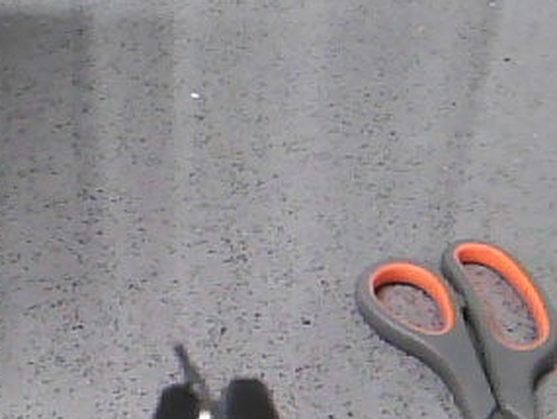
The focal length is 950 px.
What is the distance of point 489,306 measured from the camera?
1.362 feet

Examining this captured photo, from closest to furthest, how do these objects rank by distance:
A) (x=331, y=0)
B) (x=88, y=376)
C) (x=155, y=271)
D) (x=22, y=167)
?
(x=88, y=376)
(x=155, y=271)
(x=22, y=167)
(x=331, y=0)

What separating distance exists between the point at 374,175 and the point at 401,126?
0.157 feet

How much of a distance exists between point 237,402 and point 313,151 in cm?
39.3

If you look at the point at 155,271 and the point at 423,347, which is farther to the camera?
the point at 155,271

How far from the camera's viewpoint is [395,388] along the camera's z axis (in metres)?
0.377

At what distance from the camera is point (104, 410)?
357mm

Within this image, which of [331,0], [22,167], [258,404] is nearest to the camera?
[258,404]

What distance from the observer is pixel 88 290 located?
0.405 meters

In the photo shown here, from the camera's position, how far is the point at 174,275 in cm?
41.7

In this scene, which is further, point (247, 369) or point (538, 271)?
point (538, 271)

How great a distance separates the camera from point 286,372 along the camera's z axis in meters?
0.378

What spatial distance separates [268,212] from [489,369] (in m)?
0.131

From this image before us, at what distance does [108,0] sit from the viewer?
612 millimetres

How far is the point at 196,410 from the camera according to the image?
10.6 centimetres

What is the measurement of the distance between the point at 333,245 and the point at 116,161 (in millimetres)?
121

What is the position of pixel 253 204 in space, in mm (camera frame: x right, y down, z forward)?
(-12, -2, 459)

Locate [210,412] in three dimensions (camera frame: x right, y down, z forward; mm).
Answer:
(-8, 23, 107)

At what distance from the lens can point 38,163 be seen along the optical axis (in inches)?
18.63

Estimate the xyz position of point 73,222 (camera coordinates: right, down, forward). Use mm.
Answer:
(-96, 6, 440)

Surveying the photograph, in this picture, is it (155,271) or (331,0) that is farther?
(331,0)

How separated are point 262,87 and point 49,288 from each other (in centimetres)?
19.5

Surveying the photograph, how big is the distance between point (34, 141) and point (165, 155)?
6.9cm
